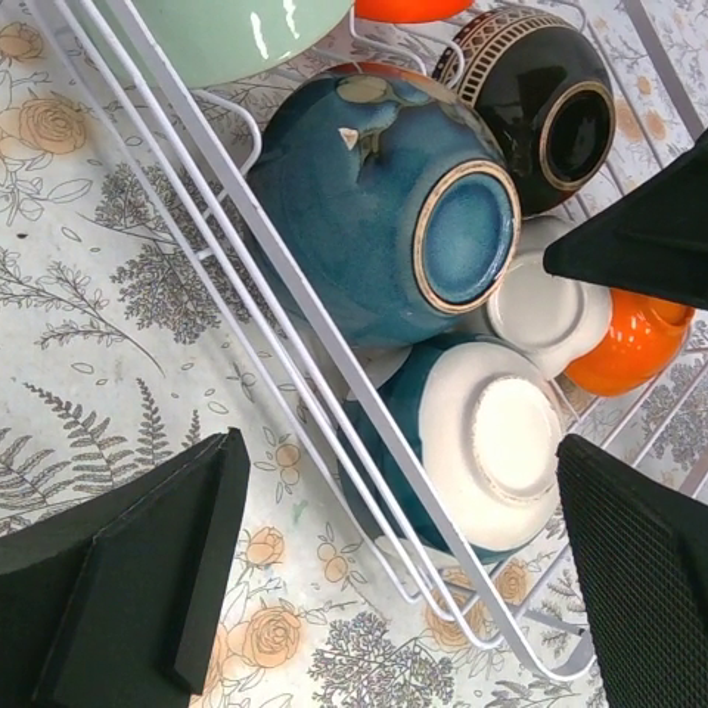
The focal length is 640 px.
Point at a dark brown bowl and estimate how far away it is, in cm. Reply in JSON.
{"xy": [531, 84], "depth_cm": 30.5}
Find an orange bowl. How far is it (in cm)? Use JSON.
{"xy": [645, 339], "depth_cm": 37.2}
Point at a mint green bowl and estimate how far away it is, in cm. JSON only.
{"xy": [223, 37], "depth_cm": 22.1}
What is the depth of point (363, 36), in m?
0.395
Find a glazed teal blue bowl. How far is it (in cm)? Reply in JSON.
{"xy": [379, 180], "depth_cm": 22.2}
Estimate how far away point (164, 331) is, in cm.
28.9
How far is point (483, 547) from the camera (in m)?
0.268
